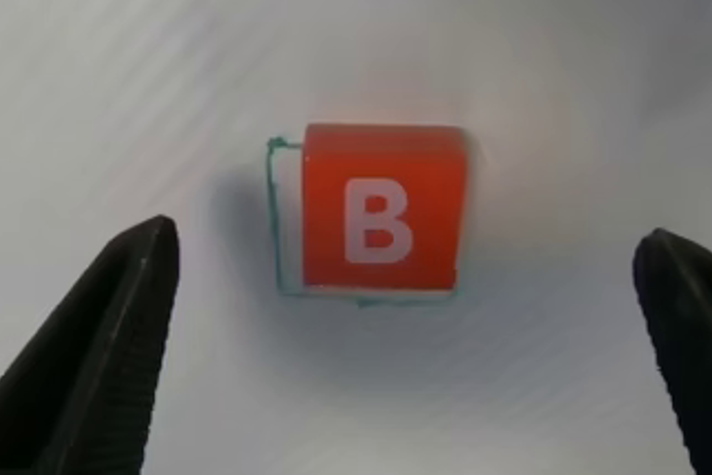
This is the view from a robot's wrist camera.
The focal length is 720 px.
Q: What's the minimum gripper opening that fits around the block at (381, 171)? Report lengths in cm. Return JSON.
A: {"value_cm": 3.0}
Q: depth of the block at (381, 171)
Report lengths in cm. Return JSON.
A: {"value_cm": 13.0}
